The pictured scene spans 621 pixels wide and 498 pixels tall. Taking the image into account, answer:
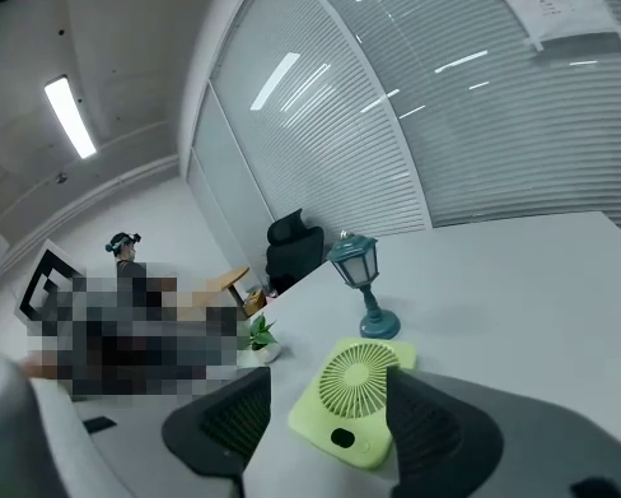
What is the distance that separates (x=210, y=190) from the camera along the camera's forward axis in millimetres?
2328

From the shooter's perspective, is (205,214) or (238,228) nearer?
(238,228)

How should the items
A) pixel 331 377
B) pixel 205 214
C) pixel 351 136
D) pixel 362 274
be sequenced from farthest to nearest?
pixel 205 214 > pixel 351 136 > pixel 362 274 > pixel 331 377

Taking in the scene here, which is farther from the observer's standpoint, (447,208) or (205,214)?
(205,214)

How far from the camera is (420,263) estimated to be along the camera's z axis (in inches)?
18.33

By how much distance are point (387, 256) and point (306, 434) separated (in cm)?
54.4

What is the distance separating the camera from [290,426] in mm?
175

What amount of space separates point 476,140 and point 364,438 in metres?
0.771

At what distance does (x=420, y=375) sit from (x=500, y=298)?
312 millimetres

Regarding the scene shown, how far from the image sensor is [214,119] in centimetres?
150.4

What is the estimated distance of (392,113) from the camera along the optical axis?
1.938ft

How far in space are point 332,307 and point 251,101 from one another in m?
1.329

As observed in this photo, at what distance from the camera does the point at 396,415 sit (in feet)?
0.211

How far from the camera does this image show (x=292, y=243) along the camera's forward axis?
119.1 centimetres

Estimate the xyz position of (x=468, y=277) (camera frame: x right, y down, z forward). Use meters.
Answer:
(0.321, 0.048, 0.317)

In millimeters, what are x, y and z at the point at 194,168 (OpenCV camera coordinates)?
(-1667, -1181, 2519)

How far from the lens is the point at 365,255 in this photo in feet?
0.843
